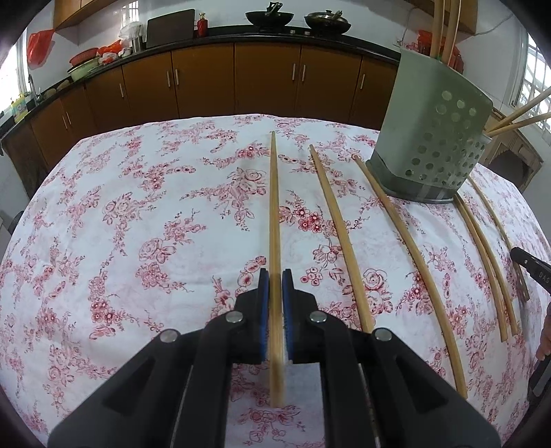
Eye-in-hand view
- the spot at column 266, row 101 z-depth: 116 centimetres
- proximity winner the spot at column 419, row 311 vs the spot at column 444, row 197: The spot at column 419, row 311
- distance from camera to the spot at column 170, row 272: 13 centimetres
- the spot at column 307, row 235 observed depth: 16 centimetres
- the spot at column 420, row 289 depth: 13 centimetres
- dist the spot at column 127, row 157 to the spot at column 419, row 311: 34 centimetres
- the spot at column 127, row 157 camera depth: 21 centimetres
